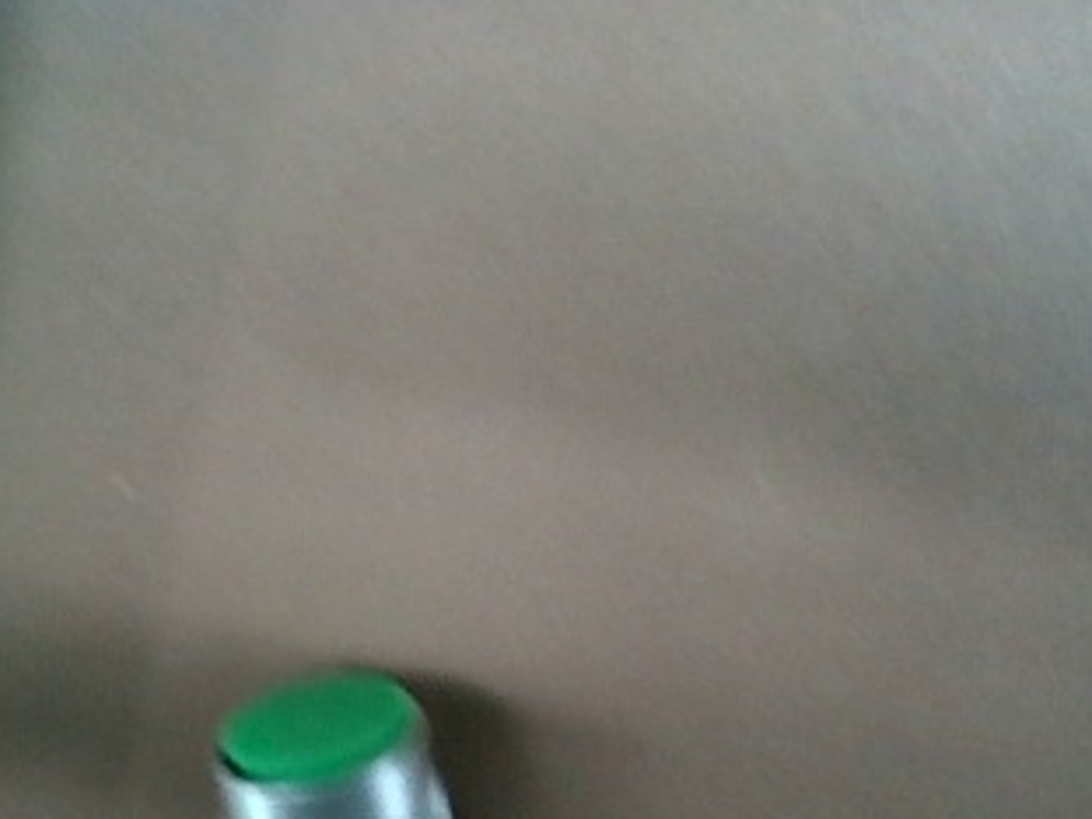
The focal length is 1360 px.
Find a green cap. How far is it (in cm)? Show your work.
Position in the image: (320, 726)
Endpoints: (227, 761), (409, 700)
Span in pixels = √((409 − 227)² + (761 − 700)²) = 192 px
Actual span ≈ 2.3 cm
Depth = focal length × actual span / span in pixels = 1360 × 2.3 / 192 = 16.3 cm
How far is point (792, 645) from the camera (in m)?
0.173
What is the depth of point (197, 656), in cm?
18.0
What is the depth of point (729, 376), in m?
0.160
